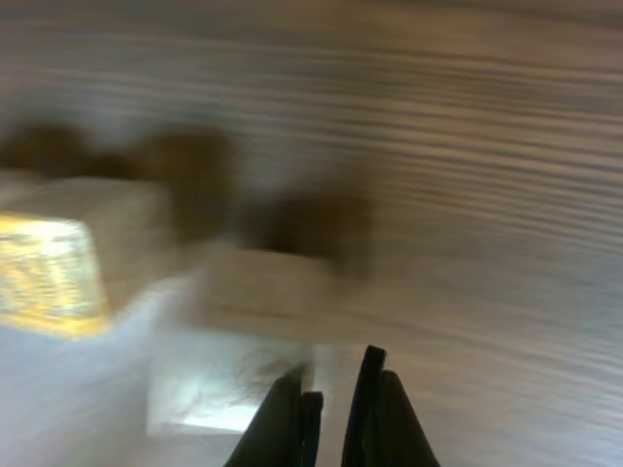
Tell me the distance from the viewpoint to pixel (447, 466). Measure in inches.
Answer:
5.1 inches.
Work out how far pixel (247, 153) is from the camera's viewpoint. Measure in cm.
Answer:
11.3 centimetres.
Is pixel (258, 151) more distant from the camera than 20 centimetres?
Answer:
No.
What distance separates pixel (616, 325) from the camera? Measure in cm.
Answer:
9.9 centimetres.
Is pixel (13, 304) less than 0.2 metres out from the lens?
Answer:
Yes.
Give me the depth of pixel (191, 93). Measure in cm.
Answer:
11.2 centimetres.
